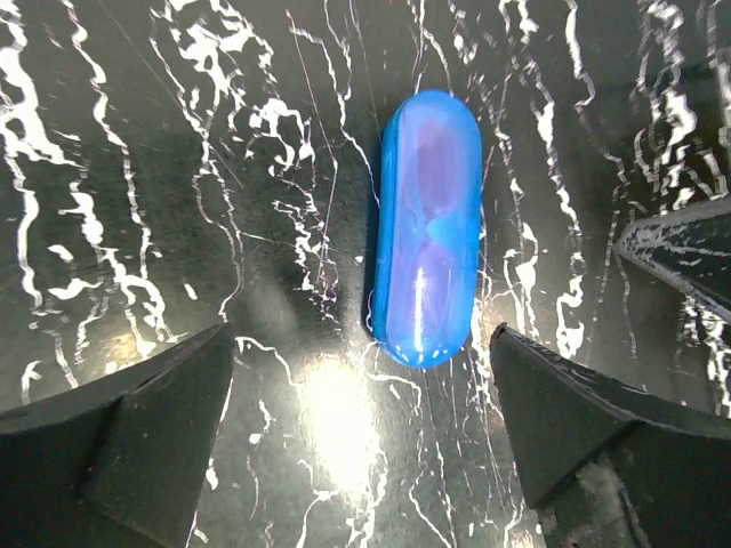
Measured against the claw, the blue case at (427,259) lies right.
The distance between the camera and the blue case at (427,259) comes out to 256 millimeters.
